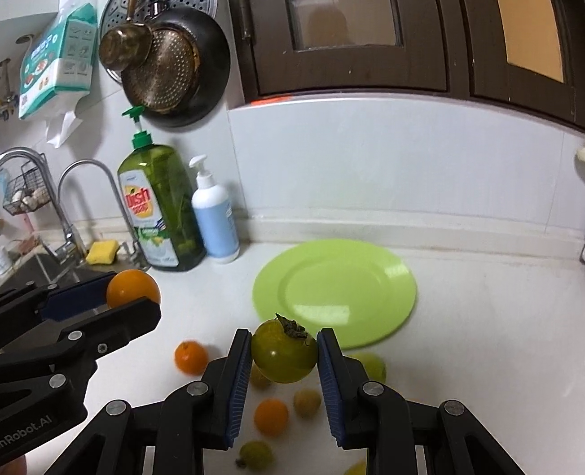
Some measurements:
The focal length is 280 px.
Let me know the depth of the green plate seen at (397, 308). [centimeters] 31.4
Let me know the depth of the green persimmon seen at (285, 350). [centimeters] 10.5
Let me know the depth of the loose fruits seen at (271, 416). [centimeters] 20.3
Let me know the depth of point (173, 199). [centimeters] 40.6
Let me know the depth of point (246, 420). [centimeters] 22.3
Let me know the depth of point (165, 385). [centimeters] 26.1
